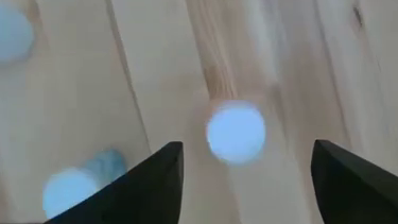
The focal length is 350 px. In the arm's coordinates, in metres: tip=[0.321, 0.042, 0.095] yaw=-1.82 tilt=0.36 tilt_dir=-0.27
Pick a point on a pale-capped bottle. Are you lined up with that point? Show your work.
Pale-capped bottle: at (235, 133)
Where the gripper would land: (238, 138)
Error right in the image ≈ -0.002 m
Error up in the image ≈ 0.003 m
Image right, in the arm's axes = (cos(yaw), sin(yaw)) = (cos(-1.82), sin(-1.82)) = (-0.247, -0.969)
Image up, in the arm's axes = (-sin(yaw), cos(yaw)) = (0.969, -0.247)
Move = error right × image right + error up × image up = -0.002 × (-0.247, -0.969) + 0.003 × (0.969, -0.247) = (0.003, 0.001) m
Goal = tip + move = (0.321, 0.042) + (0.003, 0.001) = (0.324, 0.043) m
Length of the move = √(0.003² + 0.001²) = 0.003 m
Lined up (within 0.02 m)? 0.003 < 0.02, so yes
